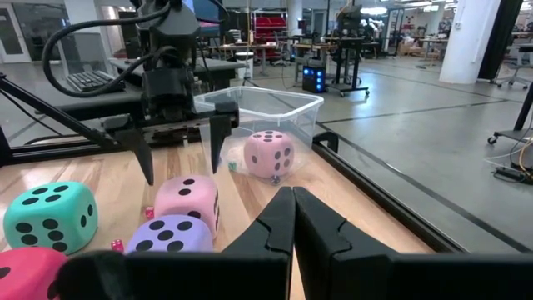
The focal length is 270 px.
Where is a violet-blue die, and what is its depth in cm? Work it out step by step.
Pixel: (175, 232)
Edge pixels: (134, 234), (209, 232)
Size in pixels = sqrt((209 - 134)^2 + (234 - 232)^2) = 75 px
Actual size: about 8.3 cm
Distance = focal length * actual size / size in pixels = 270 * 8.3 / 75 = 29.9 cm
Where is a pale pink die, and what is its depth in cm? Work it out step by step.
Pixel: (269, 146)
Edge pixels: (244, 154), (294, 154)
Size in pixels = 294 - 244 = 50 px
Actual size: about 10.2 cm
Distance = focal length * actual size / size in pixels = 270 * 10.2 / 50 = 55.1 cm
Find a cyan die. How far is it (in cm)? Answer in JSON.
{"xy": [51, 217], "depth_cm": 34.4}
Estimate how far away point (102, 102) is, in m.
0.919
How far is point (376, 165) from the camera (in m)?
2.439
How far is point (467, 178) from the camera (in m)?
2.229
